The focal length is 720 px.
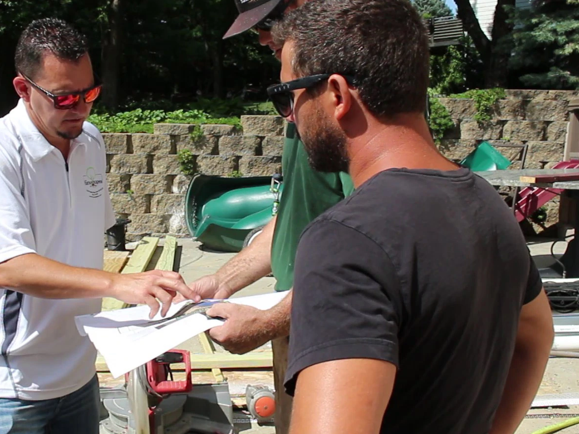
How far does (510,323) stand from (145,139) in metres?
9.57

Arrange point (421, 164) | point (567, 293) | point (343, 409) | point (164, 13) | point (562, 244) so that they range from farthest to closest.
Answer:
point (164, 13) → point (562, 244) → point (567, 293) → point (421, 164) → point (343, 409)

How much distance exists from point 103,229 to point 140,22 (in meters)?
17.9

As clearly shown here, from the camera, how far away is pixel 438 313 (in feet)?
4.17

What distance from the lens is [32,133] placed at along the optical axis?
240cm

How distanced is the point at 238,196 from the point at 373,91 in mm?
8733

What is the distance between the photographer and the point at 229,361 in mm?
4939

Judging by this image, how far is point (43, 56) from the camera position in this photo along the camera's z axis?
2.49 m

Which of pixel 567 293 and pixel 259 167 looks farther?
pixel 259 167

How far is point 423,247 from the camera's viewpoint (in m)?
1.26

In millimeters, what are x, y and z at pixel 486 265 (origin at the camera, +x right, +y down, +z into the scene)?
(357, 89, 1355)

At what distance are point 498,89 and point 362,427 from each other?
1084 cm

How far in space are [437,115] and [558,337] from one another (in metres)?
5.80

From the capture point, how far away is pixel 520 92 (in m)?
11.3

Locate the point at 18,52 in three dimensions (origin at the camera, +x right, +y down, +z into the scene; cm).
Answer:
(-100, -61, 257)

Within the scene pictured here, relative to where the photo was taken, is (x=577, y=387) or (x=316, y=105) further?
(x=577, y=387)

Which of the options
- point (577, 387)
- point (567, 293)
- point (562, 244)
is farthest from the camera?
point (562, 244)

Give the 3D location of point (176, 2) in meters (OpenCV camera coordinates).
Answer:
(-3.10, -5.87, 19.42)

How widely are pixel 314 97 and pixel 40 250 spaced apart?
138 cm

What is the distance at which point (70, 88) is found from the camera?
2512mm

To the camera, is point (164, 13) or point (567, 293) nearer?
point (567, 293)

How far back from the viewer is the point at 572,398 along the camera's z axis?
4.75 meters

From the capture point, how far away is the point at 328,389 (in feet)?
3.84
